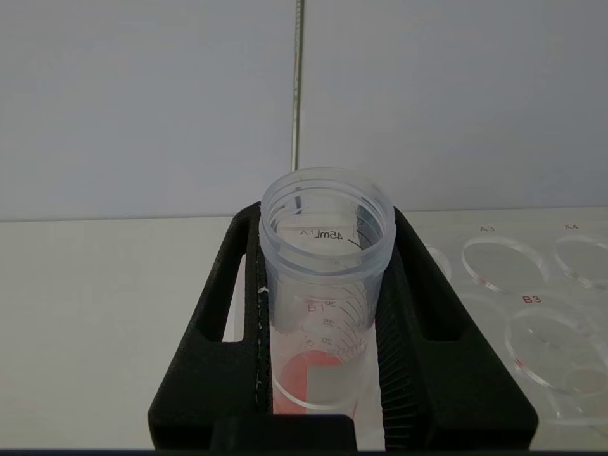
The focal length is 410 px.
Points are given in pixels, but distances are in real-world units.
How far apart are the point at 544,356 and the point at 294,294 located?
149 mm

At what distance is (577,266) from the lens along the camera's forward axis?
0.26 meters

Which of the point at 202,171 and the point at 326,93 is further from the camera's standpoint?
the point at 202,171

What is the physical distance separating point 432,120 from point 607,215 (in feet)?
0.52

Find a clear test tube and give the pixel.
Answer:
[326, 253]

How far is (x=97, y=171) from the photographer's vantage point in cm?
25.0

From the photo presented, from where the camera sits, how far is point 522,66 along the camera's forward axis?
0.774 feet

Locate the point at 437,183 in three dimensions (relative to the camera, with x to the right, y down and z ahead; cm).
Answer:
(9.0, -3.0, 28.3)

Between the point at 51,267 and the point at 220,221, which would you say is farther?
the point at 220,221

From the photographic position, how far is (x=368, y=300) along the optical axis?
0.10m

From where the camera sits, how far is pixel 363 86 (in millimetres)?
233

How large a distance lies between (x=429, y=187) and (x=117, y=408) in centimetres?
22.6

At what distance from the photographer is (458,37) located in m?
0.22

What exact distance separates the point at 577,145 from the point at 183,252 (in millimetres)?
262

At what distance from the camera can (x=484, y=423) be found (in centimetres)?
6.5

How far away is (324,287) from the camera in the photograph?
3.76 inches

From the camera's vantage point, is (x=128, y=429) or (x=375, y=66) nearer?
(x=128, y=429)

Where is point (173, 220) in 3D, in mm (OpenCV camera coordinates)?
(-88, -5, 276)
